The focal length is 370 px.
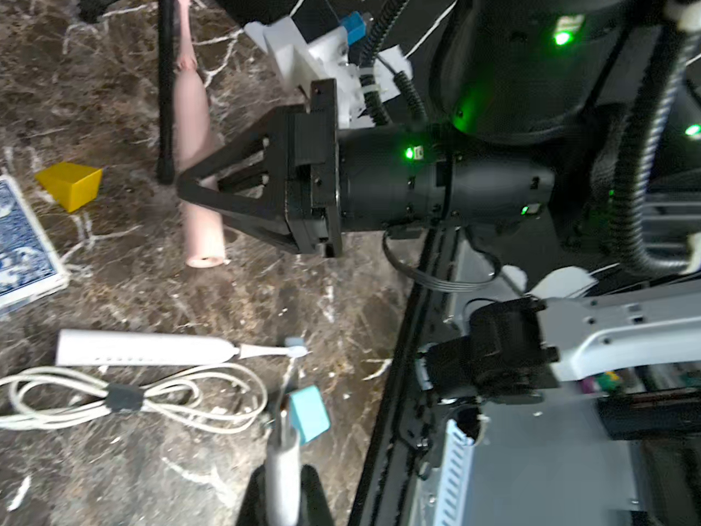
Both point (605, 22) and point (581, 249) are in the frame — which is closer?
point (605, 22)

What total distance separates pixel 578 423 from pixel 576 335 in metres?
0.431

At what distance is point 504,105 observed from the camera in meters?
0.155

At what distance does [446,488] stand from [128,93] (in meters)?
0.539

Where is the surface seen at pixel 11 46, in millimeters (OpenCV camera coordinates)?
(-316, -192, 291)

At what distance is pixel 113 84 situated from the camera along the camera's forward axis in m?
0.350

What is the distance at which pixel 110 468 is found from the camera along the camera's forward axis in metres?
0.228

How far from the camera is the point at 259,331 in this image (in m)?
0.355

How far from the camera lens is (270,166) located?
0.199m

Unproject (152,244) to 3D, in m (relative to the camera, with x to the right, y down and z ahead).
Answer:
(-0.185, -0.017, 0.313)

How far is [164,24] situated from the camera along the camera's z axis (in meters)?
0.274

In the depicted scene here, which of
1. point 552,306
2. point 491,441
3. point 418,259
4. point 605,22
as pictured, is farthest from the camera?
point 418,259

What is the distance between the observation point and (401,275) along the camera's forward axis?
549mm

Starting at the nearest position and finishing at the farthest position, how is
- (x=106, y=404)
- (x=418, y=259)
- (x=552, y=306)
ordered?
(x=106, y=404), (x=552, y=306), (x=418, y=259)

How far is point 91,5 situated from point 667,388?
98.4 centimetres

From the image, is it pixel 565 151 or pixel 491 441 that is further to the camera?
pixel 491 441

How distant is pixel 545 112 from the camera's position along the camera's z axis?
0.157 m

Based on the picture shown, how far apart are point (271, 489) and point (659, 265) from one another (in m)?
0.192

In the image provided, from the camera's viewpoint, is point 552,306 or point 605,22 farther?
point 552,306

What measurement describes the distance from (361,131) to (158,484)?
0.269 m

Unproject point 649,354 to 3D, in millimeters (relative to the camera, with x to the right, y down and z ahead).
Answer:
(231, 69, 349)

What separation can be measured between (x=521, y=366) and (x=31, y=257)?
423 mm

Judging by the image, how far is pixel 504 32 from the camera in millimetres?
137
